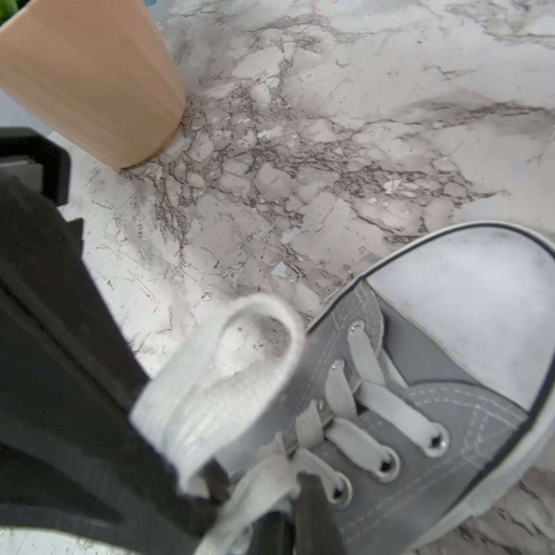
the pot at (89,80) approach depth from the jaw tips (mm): 231
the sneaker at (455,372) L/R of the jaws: right
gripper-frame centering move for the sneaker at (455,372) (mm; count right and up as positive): 53, 22
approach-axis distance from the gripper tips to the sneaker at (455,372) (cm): 2.6
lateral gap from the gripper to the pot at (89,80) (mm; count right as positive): -147
